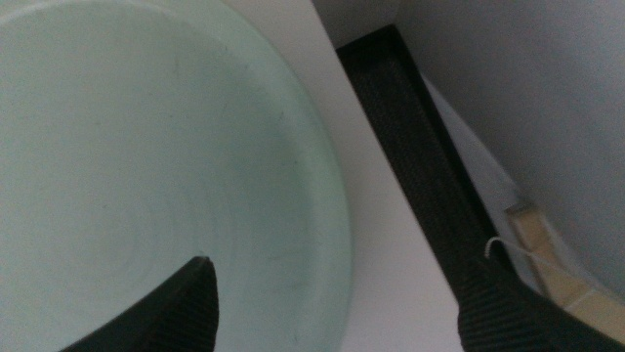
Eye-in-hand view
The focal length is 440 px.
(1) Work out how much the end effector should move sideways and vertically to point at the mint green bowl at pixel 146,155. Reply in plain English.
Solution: 0.069 metres to the left and 0.020 metres up.
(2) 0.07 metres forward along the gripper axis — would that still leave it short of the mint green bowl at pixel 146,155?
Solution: Nope.
